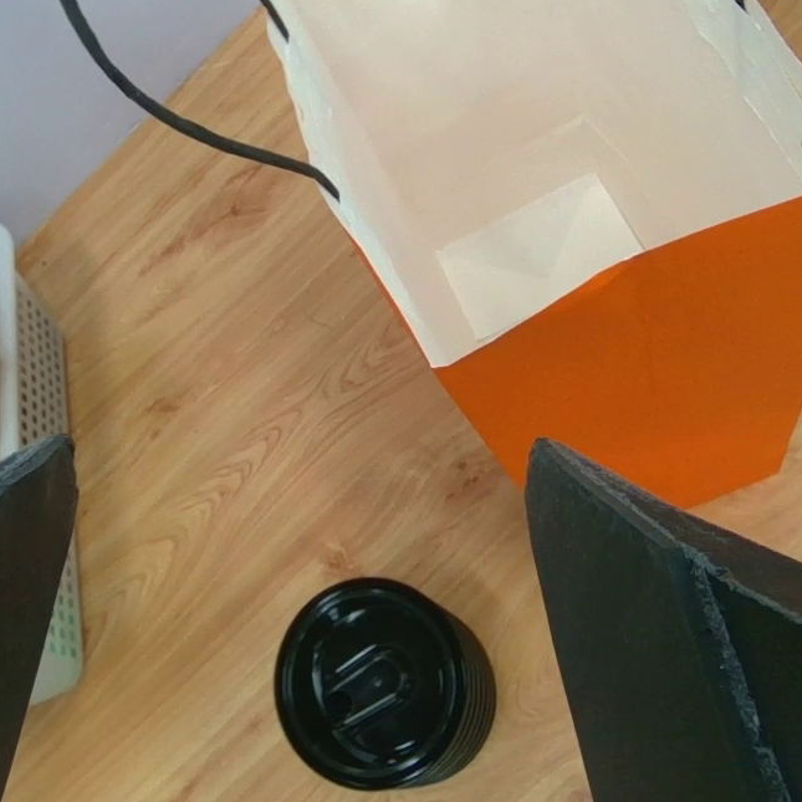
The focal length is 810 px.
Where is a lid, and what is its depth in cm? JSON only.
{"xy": [384, 682], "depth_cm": 37.2}
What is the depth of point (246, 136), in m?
0.639
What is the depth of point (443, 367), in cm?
20.4
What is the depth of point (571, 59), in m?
0.409
